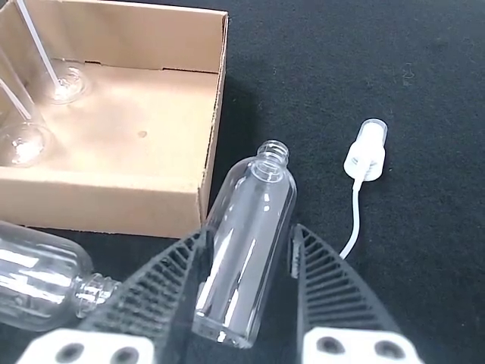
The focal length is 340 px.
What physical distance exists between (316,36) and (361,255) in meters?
0.212

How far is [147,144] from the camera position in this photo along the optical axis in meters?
0.235

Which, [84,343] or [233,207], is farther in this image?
[233,207]

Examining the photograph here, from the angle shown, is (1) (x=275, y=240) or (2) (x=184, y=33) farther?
(2) (x=184, y=33)

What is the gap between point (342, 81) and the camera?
28.3 cm

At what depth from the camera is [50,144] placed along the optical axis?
0.767 ft

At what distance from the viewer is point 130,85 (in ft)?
0.871

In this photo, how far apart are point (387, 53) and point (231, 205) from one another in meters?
0.226

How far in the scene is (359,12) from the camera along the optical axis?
341 mm

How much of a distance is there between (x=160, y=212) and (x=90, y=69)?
166 millimetres

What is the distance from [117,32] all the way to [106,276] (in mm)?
171

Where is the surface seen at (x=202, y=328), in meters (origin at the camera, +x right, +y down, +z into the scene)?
(-0.015, 0.064, 0.146)

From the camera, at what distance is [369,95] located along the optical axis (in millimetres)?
274

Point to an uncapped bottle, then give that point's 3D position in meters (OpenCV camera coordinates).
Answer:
(253, 190), at (0.008, 0.006, 0.179)

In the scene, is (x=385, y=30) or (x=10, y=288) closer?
(x=10, y=288)

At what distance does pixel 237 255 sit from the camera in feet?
0.520

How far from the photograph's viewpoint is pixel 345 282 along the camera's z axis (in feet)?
0.335

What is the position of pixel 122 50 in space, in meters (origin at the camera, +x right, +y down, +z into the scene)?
(-0.088, -0.097, 0.262)
